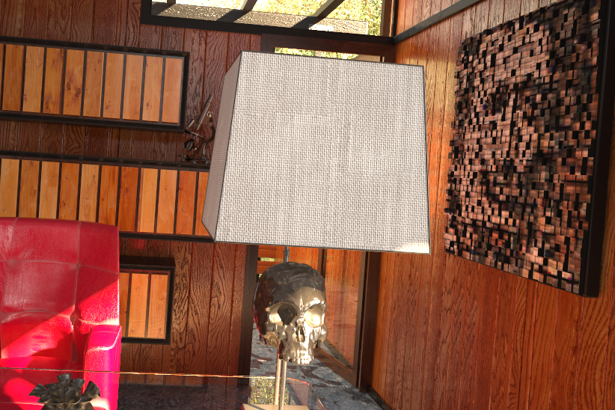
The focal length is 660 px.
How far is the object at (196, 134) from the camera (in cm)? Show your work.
Endpoints: (209, 94), (197, 163)
Physical size ≈ 35.3 cm
Size in pixels = sqrt((209 - 197)^2 + (163 - 94)^2) = 70 px
Depth = focal length * physical size / size in pixels = 660 * 35.3 / 70 = 332.8 cm
